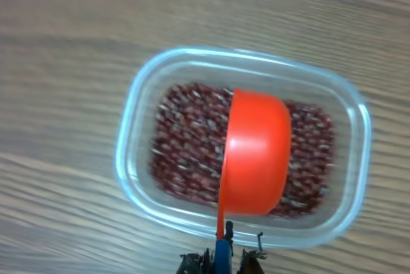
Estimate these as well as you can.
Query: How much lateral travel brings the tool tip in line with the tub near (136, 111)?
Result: Left by 6.1cm.
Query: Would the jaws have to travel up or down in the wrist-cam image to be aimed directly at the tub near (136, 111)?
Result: Up.
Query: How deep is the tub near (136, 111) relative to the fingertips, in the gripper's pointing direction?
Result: 12.7cm.
